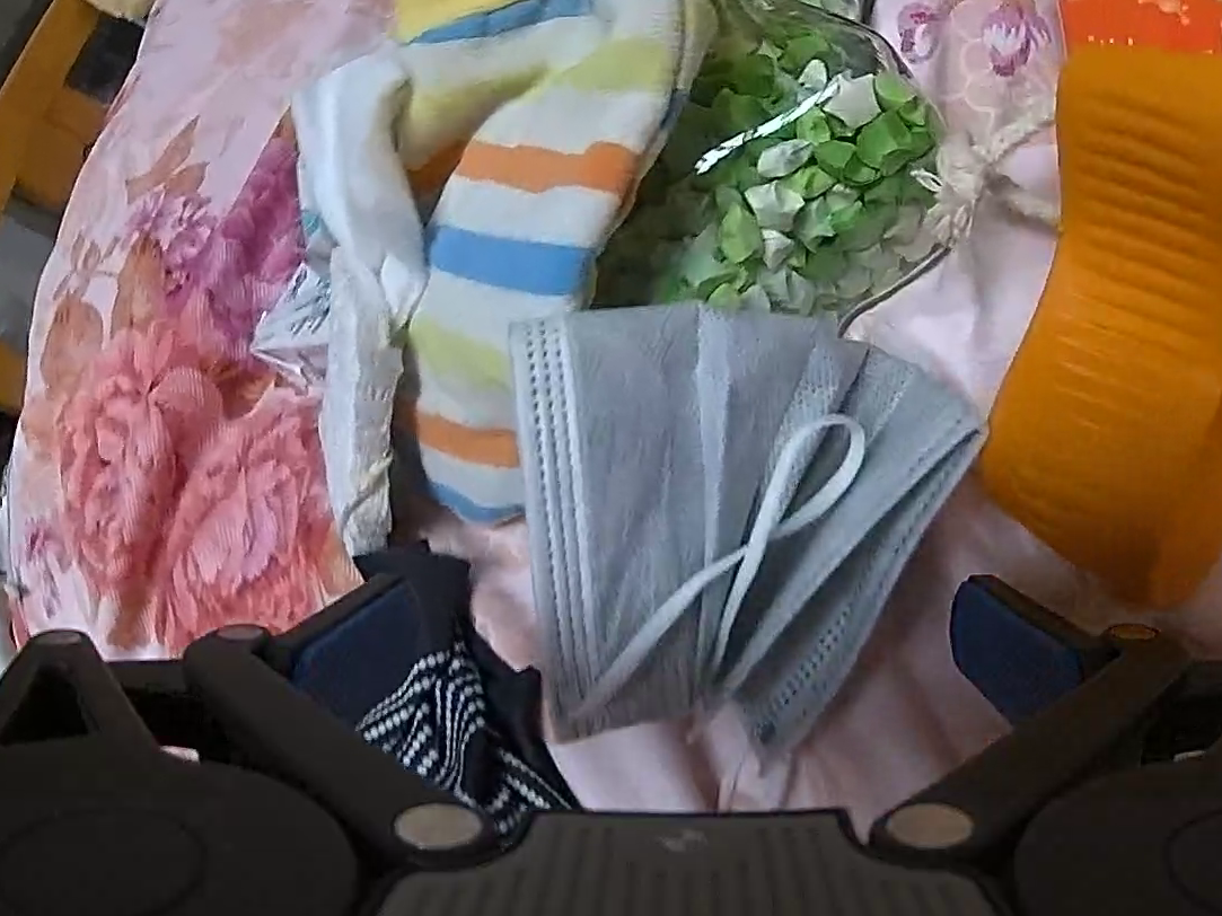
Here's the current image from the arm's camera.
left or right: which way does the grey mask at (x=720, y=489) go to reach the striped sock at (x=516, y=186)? Left
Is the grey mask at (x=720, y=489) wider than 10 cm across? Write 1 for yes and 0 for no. 0
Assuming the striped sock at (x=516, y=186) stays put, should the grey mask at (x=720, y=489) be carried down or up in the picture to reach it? Up
